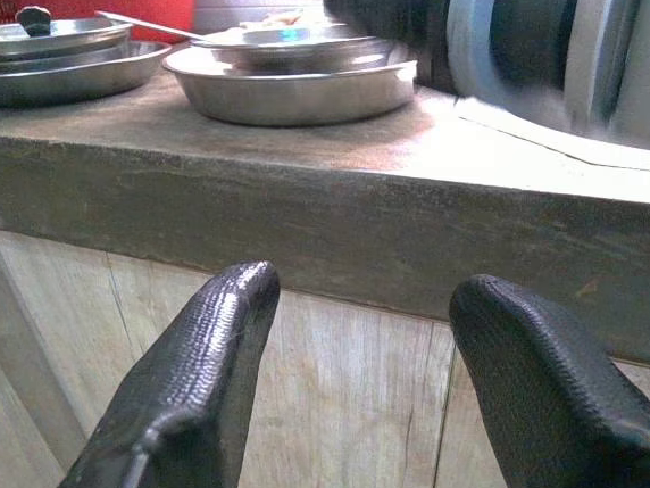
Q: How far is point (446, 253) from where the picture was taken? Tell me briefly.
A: Roughly 22.2 centimetres.
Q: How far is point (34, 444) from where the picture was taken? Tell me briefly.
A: Roughly 54.1 centimetres.
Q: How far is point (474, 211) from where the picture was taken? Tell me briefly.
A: Roughly 20.6 centimetres.
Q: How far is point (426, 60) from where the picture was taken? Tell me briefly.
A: Roughly 15.9 centimetres.
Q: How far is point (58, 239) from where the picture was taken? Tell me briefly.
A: Roughly 33.3 centimetres.
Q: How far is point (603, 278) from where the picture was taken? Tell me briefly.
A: Roughly 19.8 centimetres.
